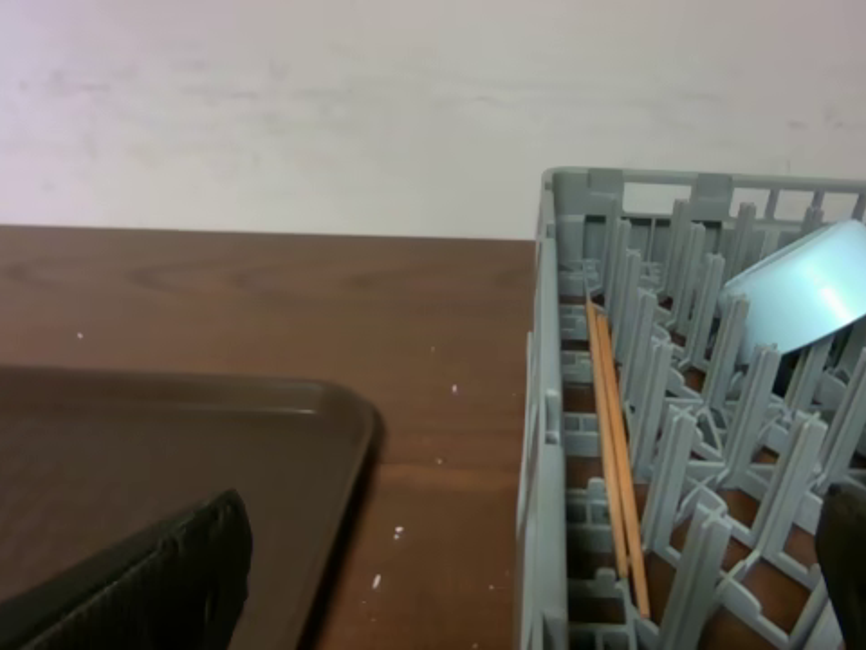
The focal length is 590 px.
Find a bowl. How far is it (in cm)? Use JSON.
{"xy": [836, 273], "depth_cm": 32.8}
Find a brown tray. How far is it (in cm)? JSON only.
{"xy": [89, 452], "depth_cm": 33.2}
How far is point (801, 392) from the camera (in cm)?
35.7
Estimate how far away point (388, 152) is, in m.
0.562
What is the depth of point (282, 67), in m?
0.526
